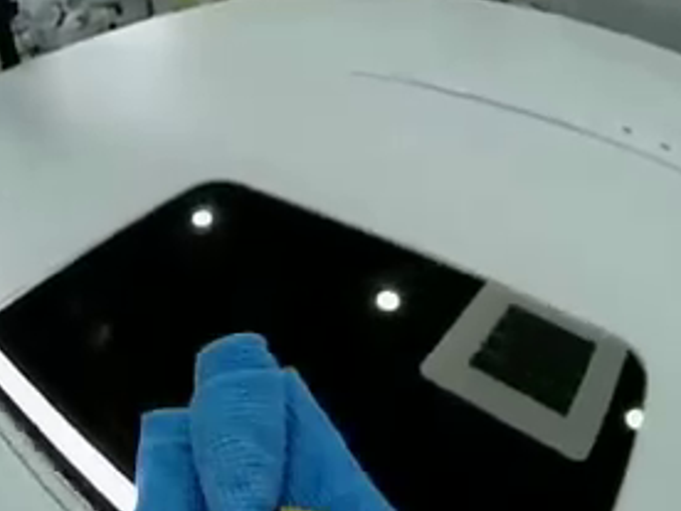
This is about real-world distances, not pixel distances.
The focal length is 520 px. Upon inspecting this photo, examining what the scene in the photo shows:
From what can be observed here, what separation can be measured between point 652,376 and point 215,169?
247 mm

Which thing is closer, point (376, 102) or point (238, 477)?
point (238, 477)

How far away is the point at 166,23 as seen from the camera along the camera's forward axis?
0.705 meters

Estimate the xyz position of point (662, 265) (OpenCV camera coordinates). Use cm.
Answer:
(16.8, 0.2, 23.2)

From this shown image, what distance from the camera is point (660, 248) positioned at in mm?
244

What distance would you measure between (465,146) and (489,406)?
0.206 meters

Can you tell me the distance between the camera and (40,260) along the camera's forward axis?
0.717ft

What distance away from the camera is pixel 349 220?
0.249 metres

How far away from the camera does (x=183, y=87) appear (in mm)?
421

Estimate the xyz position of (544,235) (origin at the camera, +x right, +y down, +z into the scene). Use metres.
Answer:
(0.102, -0.011, 0.245)

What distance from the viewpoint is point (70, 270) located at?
20.5cm

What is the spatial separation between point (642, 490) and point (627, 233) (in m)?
0.156

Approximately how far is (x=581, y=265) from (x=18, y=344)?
244 millimetres

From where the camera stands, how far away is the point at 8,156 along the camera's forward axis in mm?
323

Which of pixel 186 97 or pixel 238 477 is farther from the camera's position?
pixel 186 97

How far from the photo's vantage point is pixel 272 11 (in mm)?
737

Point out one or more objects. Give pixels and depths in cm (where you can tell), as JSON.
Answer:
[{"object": "mirror", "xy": [341, 312]}, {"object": "folded blue cleaning cloth", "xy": [252, 435], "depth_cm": 11.7}]

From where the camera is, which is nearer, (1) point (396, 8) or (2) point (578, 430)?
(2) point (578, 430)
